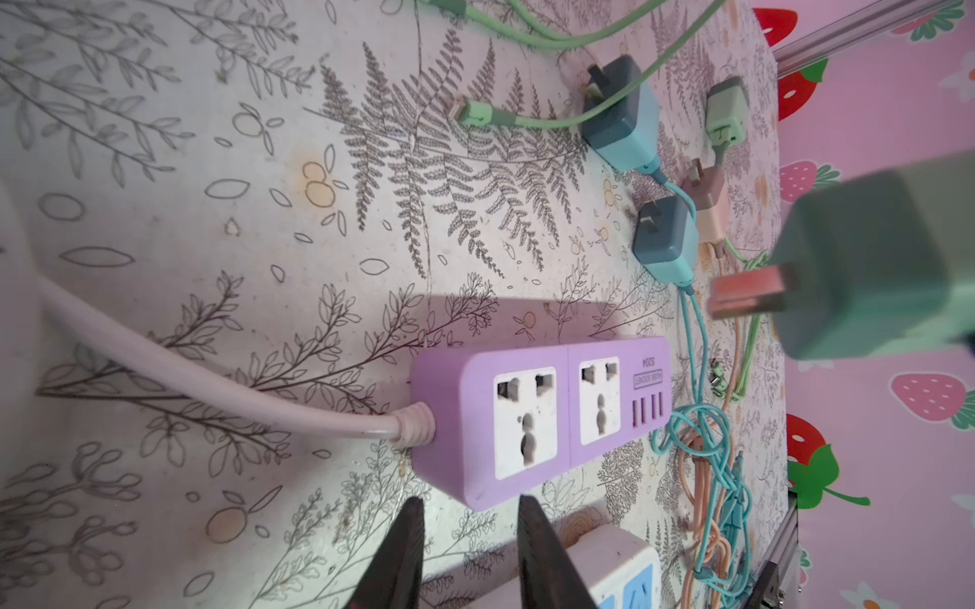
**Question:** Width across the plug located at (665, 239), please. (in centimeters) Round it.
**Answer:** 5 cm

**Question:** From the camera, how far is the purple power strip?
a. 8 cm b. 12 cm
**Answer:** b

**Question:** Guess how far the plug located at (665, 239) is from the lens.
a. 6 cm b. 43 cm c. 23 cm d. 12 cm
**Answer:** c

